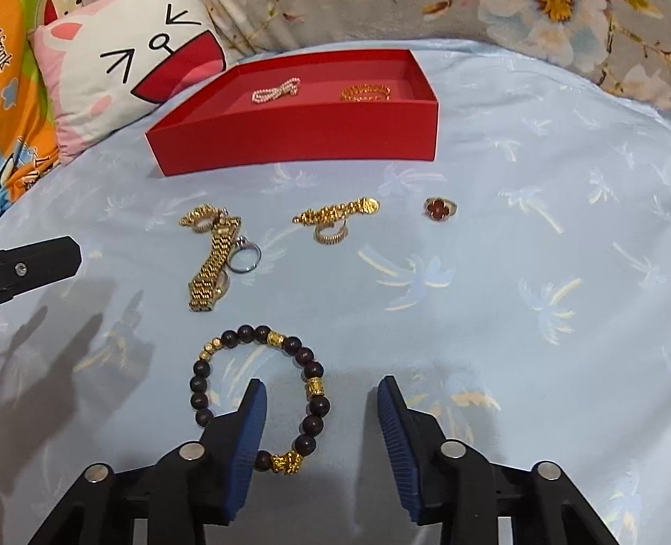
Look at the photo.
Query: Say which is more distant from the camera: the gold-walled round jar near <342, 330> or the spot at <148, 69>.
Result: I can't find the gold-walled round jar in this picture.
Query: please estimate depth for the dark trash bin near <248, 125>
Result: I don't see the dark trash bin anywhere in the frame.
Query: Locate a red tray with one point.
Result: <292, 148>
